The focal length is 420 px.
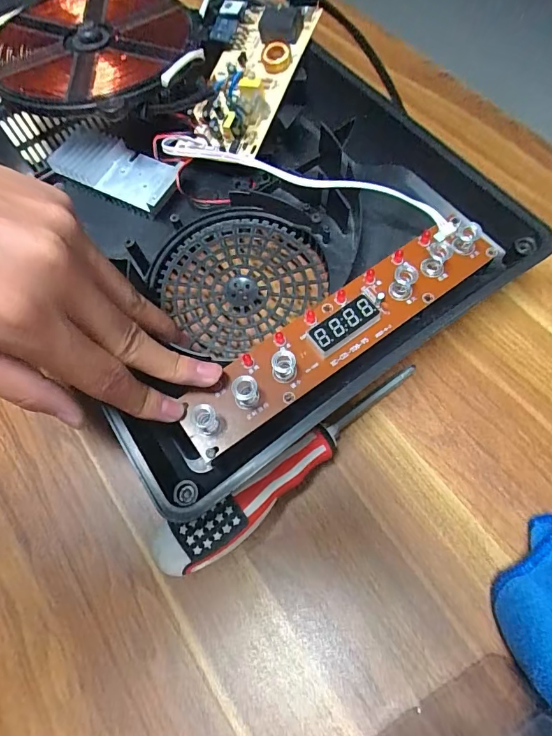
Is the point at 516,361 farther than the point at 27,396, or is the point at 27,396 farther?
the point at 516,361

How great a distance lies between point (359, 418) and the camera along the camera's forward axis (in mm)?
266

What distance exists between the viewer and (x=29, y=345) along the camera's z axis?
15.7 centimetres

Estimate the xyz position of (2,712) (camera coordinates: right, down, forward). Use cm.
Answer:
(-14.4, 18.1, 22.1)

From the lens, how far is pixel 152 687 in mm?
221

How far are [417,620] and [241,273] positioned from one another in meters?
0.236

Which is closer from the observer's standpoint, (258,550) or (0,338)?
(0,338)

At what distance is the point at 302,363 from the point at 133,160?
8.63 inches

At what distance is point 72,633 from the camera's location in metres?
0.233

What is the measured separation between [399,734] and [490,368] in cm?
20.9

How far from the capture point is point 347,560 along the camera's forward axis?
0.238 metres

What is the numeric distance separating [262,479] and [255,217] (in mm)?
188

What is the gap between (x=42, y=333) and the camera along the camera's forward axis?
157 mm

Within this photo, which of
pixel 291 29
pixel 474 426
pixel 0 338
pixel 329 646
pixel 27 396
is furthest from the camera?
pixel 291 29

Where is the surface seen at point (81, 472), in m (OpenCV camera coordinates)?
(-0.123, 0.066, 0.265)

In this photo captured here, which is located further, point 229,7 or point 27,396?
point 229,7

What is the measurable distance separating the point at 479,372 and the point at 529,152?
0.201 metres

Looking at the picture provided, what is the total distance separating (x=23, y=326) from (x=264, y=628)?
19.4 centimetres

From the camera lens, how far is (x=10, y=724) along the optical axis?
21.8cm

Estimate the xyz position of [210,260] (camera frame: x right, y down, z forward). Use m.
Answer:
(-0.048, -0.078, 0.305)

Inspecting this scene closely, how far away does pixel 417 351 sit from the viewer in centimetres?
27.8

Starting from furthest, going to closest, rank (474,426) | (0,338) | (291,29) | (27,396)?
(291,29), (474,426), (27,396), (0,338)

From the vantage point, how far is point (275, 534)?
245 millimetres
